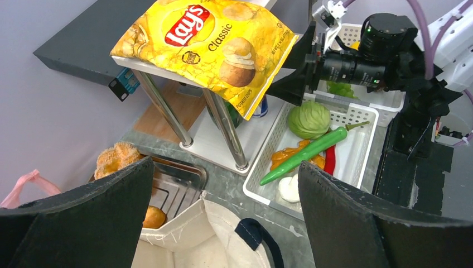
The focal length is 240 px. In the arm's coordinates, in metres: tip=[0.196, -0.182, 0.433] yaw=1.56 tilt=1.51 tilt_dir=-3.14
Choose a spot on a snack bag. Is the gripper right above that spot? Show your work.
Snack bag: pixel (219, 41)
Going straight down, the gripper lands at: (263, 236)
Offset right in the picture ~ -0.031 m
Offset up in the picture ~ 0.226 m
Picture right, in the arm's axes = (cos(yaw), sin(yaw)) = (cos(1.56), sin(1.56)) = (0.011, 1.000)
Picture up, in the arm's axes = (-sin(yaw), cos(yaw)) = (-1.000, 0.011)
Move = offset right * picture right + offset up * picture up = -0.031 * (0.011, 1.000) + 0.226 * (-1.000, 0.011) = (-0.226, -0.029) m
New position = tip + move = (0.196, -0.182) + (-0.226, -0.029) = (-0.030, -0.211) m
Length of the move = sqrt((-0.226)**2 + (-0.029)**2) = 0.228 m
Lined up (within 0.02 m)? 0.228 >= 0.02, so no
